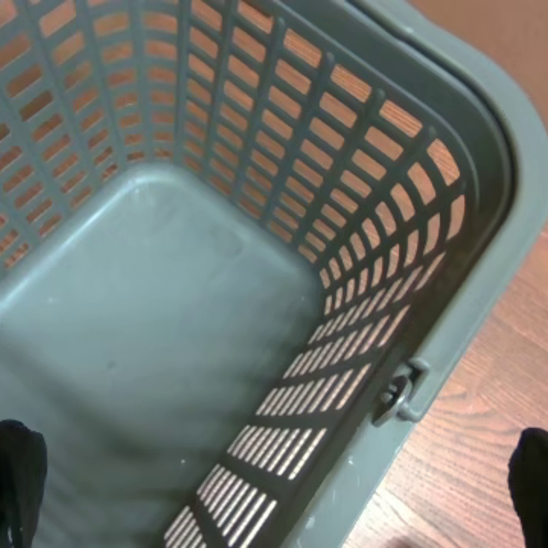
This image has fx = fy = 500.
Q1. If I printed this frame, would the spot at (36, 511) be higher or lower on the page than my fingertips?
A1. lower

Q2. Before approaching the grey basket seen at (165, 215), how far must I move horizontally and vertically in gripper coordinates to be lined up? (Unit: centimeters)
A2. left: 10 / down: 8

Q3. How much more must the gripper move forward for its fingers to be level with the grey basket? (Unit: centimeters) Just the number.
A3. 37

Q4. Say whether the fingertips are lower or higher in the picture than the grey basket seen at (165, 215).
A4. lower

